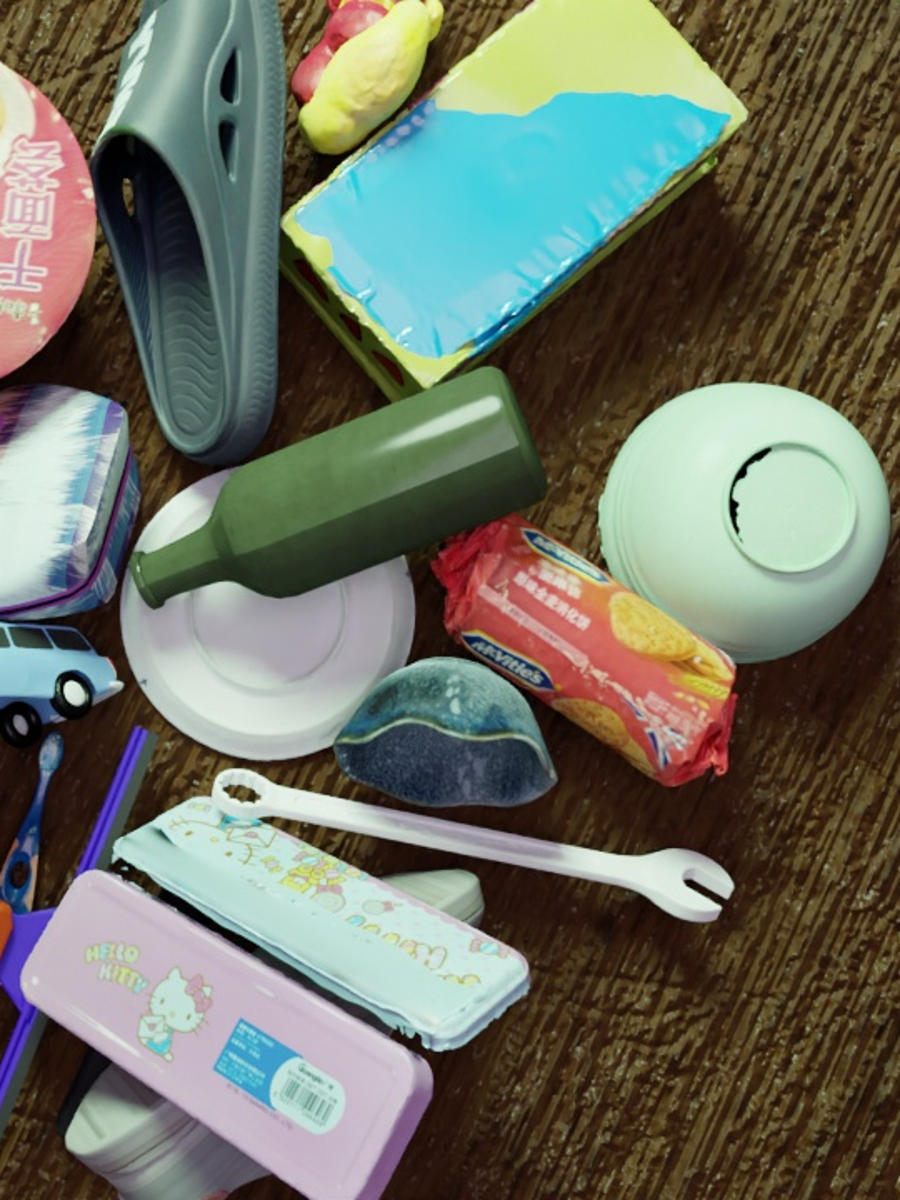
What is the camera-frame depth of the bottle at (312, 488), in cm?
75.6
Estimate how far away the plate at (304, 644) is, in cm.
80.4
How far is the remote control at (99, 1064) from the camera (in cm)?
78.8
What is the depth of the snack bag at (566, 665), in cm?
77.8
